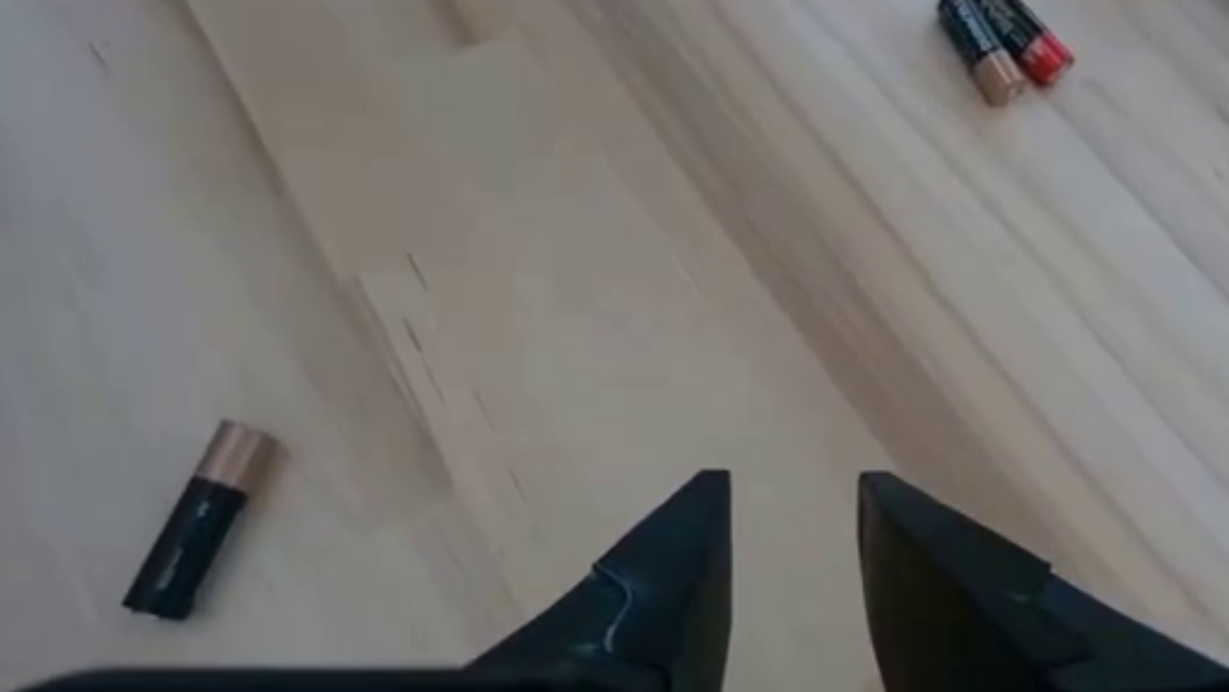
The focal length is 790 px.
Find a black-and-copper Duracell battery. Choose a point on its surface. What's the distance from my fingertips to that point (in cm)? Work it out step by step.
Where the fingertips would meet: at (792, 498), depth ≈ 10.9 cm
Black-and-copper Duracell battery: at (239, 452), depth ≈ 19.7 cm
Forward = object depth - fingertip depth = 19.7 - 10.9 = 8.8 cm
Right of the fingertips ≈ -13.1 cm
Down from the fingertips ≈ 0.4 cm
Total distance = sqrt(forward^2 + right^2 + down^2) = sqrt(8.8^2 + (-13.1)^2 + 0.4^2) = 15.8 cm
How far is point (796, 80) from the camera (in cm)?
28.6
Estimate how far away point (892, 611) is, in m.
0.088
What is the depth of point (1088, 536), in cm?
23.4
